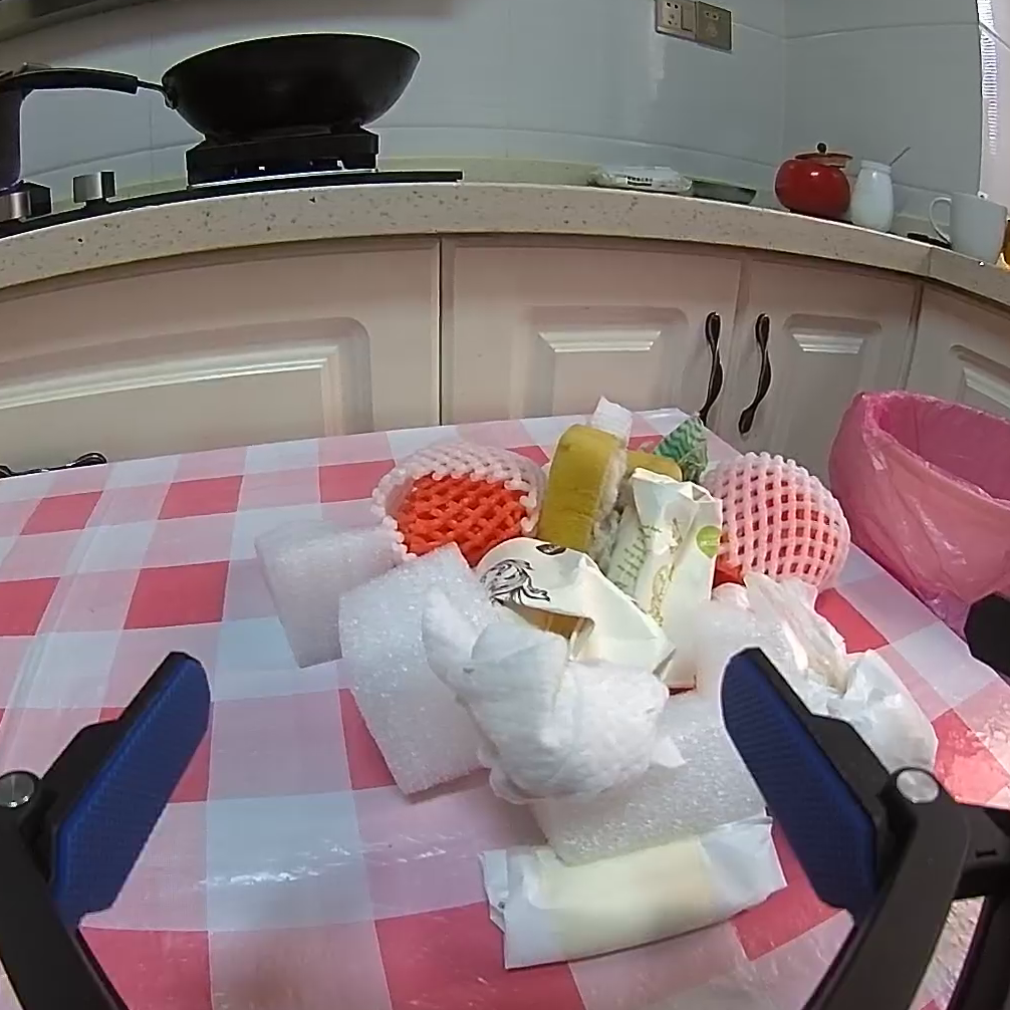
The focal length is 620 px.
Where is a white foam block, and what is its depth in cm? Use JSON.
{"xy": [421, 728], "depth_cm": 18.4}
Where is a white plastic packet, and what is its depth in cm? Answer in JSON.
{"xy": [549, 910], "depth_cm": 14.9}
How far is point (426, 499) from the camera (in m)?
0.272
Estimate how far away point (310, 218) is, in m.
0.404
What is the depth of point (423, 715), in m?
0.184
